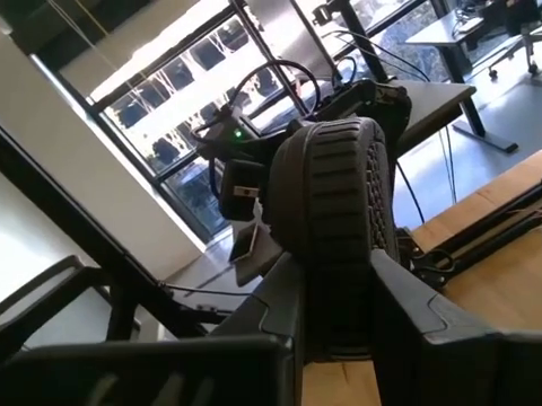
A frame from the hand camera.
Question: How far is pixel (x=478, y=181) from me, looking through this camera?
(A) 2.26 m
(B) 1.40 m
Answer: A

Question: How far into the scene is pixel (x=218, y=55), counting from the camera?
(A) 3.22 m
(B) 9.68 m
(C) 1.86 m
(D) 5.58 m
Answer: A

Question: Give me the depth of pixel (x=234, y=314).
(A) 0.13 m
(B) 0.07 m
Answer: B

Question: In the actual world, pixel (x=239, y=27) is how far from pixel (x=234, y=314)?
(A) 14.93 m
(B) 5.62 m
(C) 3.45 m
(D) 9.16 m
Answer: C

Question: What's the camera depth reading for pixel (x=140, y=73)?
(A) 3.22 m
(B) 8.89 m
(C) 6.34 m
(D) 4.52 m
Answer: A

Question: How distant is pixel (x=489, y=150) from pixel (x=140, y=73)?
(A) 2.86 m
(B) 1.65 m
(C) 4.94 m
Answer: A

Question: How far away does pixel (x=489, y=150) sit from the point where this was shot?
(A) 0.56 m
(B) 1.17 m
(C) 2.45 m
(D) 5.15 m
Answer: C

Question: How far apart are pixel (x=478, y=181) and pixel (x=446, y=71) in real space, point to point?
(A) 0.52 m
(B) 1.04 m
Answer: B

